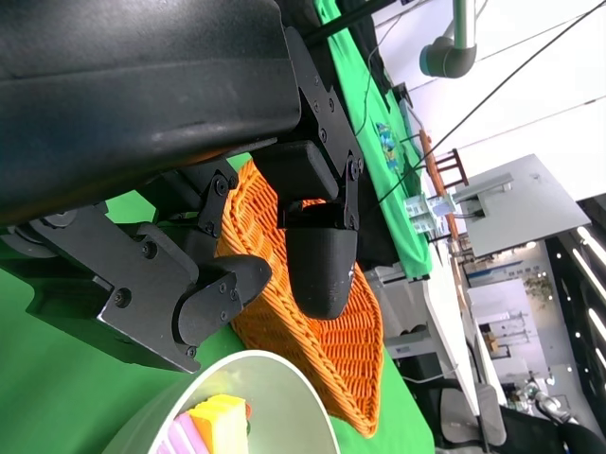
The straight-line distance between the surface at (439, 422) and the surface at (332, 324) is 150 centimeters.
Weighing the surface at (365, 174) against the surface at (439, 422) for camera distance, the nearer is the surface at (365, 174).
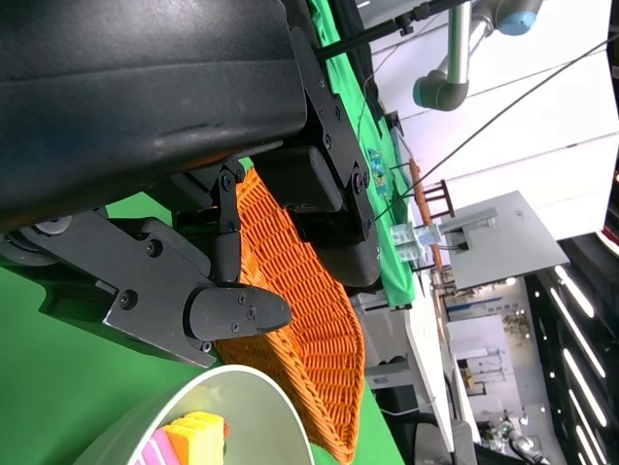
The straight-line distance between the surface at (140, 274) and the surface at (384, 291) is 100 centimeters.
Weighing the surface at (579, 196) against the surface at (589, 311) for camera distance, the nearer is the surface at (579, 196).
